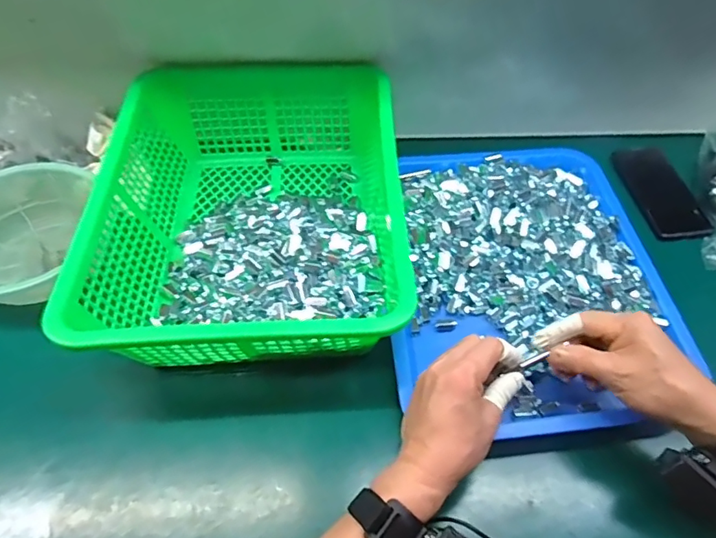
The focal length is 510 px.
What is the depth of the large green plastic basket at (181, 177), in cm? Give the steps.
Opposite edges: (47, 300), (417, 300)
True span ≈ 41.0 cm
Span in the image = 417 − 47 = 370 px
Depth = focal length × true span / span in the image = 510 × 41.0 / 370 = 56.5 cm
